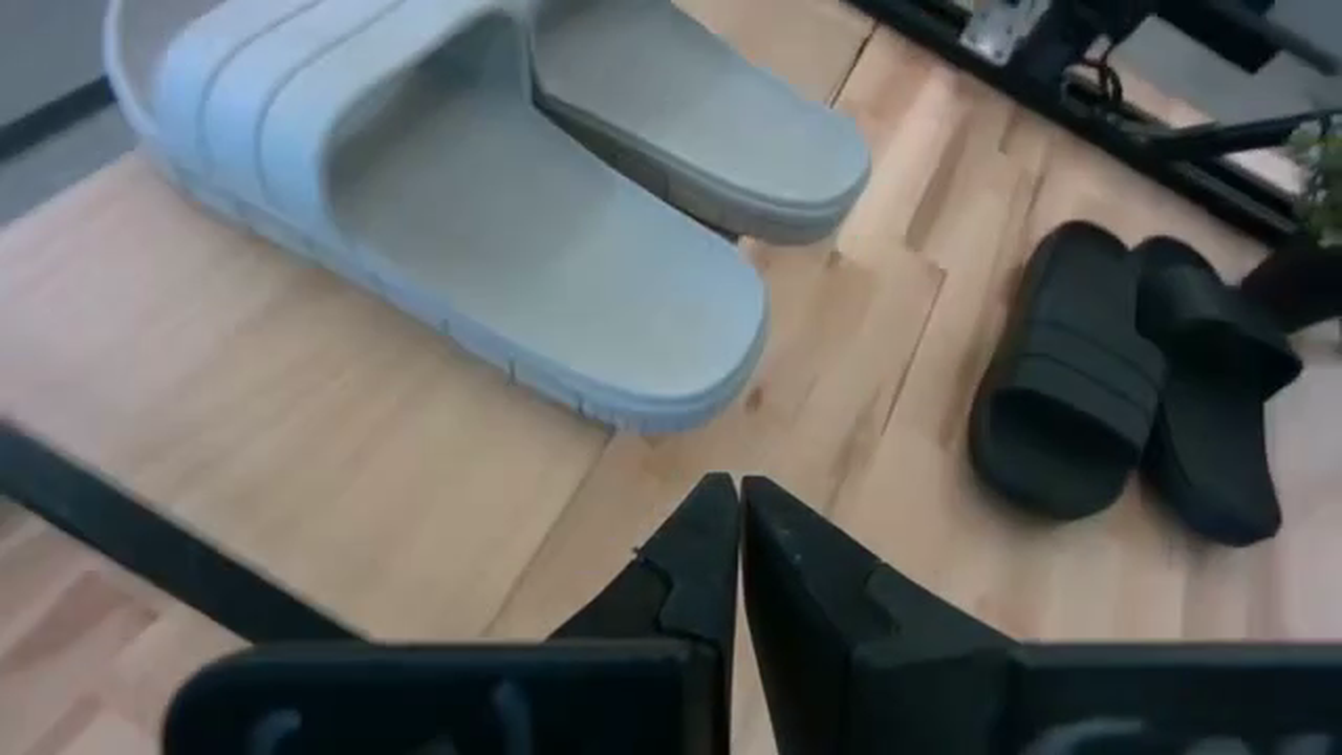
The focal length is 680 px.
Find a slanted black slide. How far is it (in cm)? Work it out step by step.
Location: (1070, 389)
Edges: (1000, 344), (1156, 405)
Size in the image = sqrt((1156 - 1000)^2 + (405 - 344)^2) = 168 px
True size: about 11.6 cm
Distance from the camera = focal length * true size / size in the image = 680 * 11.6 / 168 = 47.0 cm
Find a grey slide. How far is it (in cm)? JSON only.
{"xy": [338, 116], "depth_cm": 22.1}
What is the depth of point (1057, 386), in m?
0.468
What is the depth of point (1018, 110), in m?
0.696
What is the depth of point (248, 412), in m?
0.229
